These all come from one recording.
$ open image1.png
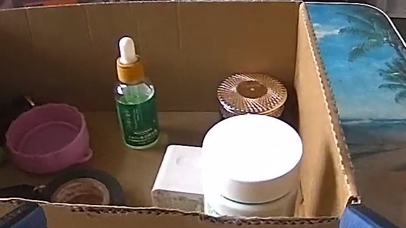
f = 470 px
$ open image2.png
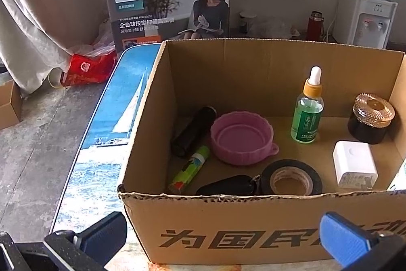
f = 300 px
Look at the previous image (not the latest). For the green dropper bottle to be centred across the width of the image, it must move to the right.
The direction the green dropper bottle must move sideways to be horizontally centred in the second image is left.
